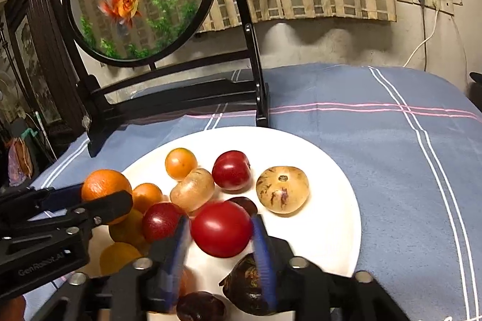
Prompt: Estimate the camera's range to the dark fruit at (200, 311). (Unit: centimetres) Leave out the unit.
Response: 11.4

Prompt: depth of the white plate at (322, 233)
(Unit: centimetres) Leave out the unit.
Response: 15.2

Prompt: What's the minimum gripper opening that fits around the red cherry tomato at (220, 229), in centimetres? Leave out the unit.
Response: 2.9

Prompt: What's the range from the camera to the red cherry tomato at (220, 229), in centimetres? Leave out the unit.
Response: 10.2

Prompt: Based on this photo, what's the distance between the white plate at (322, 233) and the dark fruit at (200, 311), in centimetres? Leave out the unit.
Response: 10.5

